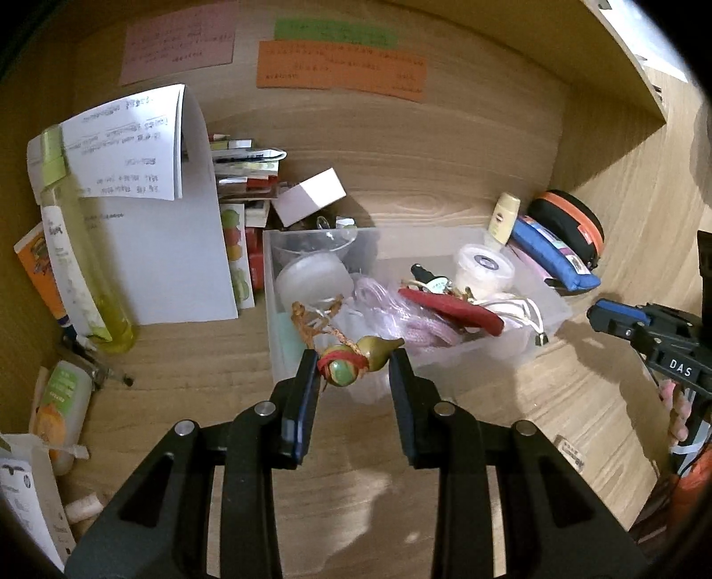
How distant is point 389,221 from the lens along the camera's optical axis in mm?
390

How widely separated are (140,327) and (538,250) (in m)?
0.541

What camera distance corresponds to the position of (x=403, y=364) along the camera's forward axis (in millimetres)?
102

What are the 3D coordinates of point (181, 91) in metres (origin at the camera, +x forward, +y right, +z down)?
(0.094, -0.092, -0.104)

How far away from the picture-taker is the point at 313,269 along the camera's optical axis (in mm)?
216

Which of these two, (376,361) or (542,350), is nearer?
(376,361)

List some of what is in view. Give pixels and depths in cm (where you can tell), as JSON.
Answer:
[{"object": "clear plastic bin", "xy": [552, 307]}, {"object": "small gourd-shaped charm", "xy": [361, 358], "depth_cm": 11.5}]

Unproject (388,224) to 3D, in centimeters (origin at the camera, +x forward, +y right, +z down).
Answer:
(39.3, 4.8, -9.3)

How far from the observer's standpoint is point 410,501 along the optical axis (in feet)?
0.454

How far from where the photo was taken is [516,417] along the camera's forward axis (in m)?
0.191

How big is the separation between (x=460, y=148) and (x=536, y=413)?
35.5 centimetres

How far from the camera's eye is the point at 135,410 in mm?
154

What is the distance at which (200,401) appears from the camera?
7.06 inches

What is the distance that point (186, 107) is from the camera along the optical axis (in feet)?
0.366

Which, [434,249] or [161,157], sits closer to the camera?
[161,157]

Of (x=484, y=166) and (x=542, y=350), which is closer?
(x=542, y=350)

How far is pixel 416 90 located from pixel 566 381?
39.0 centimetres

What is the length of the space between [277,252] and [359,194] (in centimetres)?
15.7
